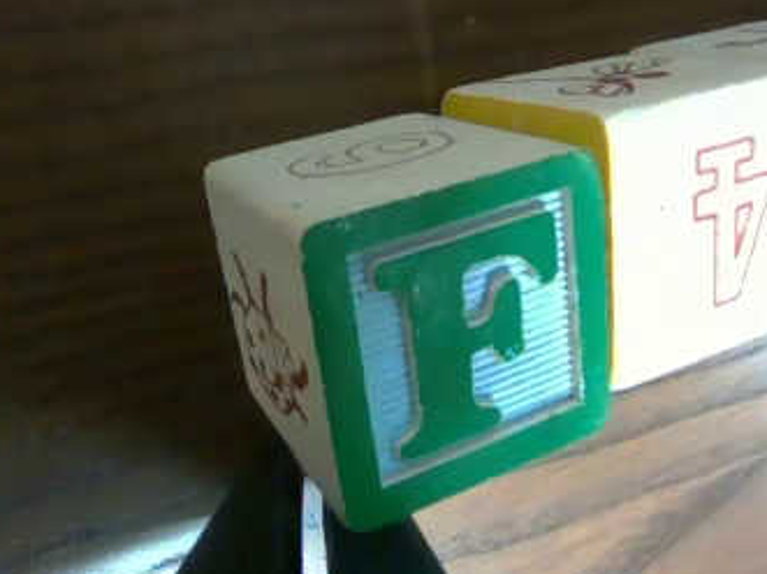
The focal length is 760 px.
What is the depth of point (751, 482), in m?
0.14
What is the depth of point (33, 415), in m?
0.09
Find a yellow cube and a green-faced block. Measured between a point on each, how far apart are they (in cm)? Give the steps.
Yellow cube: at (703, 128), depth ≈ 7.4 cm
Green-faced block: at (413, 223), depth ≈ 6.4 cm
Gap in the image plane ≈ 3.1 cm
Depth gap = 7.4 - 6.4 = 1.0 cm
Distance = √(gap in the image plane² + depth gap²) = √(3.1² + 1.0²) = 3.3 cm
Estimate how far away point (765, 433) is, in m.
0.14
